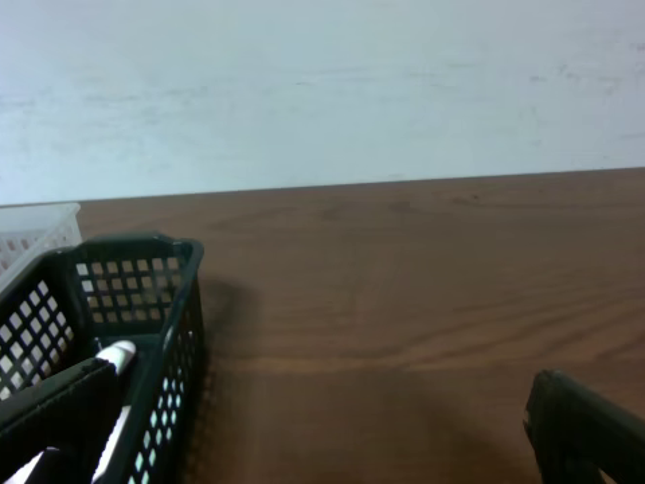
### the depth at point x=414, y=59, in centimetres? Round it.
Roughly 53 centimetres

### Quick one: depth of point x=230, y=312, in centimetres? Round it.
Roughly 39 centimetres

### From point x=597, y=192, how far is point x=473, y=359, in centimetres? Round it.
Roughly 36 centimetres

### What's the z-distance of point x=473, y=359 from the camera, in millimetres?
Roughly 325 millimetres

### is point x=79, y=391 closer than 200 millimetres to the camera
Yes

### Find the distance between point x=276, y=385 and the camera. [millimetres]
Roughly 314 millimetres

